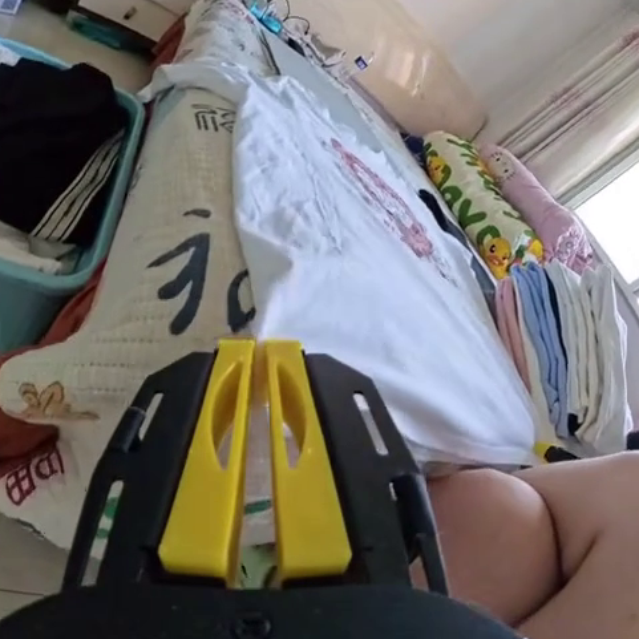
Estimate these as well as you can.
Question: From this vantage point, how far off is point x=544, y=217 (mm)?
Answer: approximately 1893 mm

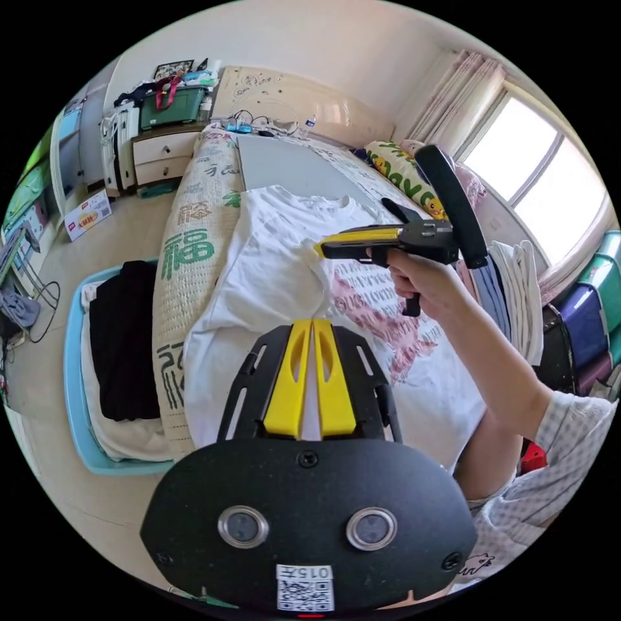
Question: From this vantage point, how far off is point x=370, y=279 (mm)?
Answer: approximately 357 mm

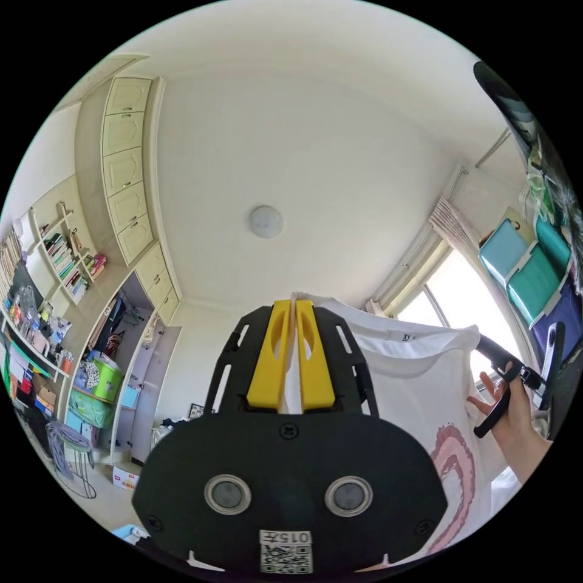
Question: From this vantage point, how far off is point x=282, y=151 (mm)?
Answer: approximately 1495 mm

